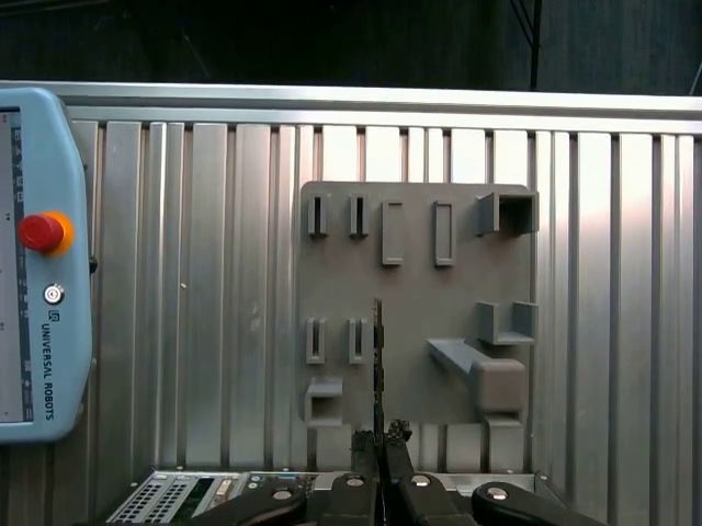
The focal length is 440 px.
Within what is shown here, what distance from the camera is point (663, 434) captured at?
398 mm

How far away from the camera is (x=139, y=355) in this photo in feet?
1.283

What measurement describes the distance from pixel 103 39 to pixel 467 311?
132.5 centimetres

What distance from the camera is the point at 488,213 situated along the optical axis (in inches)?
14.34

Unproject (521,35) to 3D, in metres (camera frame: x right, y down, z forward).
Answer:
(0.492, -0.669, 1.233)

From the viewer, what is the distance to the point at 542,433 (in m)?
0.396

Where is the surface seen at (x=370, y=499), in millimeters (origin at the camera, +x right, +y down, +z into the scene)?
(5, 54, 102)

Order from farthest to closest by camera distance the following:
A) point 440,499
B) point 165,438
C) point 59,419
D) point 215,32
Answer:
1. point 215,32
2. point 165,438
3. point 59,419
4. point 440,499

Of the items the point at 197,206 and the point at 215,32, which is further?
the point at 215,32

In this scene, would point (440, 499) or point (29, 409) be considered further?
point (29, 409)

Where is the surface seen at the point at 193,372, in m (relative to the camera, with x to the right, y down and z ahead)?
(-0.141, 0.093, 0.392)

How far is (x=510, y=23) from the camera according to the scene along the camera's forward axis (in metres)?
1.233

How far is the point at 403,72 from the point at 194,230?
3.344 feet

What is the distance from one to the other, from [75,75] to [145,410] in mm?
1208

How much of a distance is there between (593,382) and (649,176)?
19.9 centimetres

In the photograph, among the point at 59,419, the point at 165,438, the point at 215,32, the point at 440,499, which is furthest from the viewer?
the point at 215,32

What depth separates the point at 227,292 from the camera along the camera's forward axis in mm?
392

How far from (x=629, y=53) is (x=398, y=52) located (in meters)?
0.681

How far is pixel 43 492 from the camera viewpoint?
1.270ft

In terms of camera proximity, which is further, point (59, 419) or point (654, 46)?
point (654, 46)

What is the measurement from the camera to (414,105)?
0.398 m

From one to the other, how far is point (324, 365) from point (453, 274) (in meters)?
0.141

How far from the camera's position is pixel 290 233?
393mm
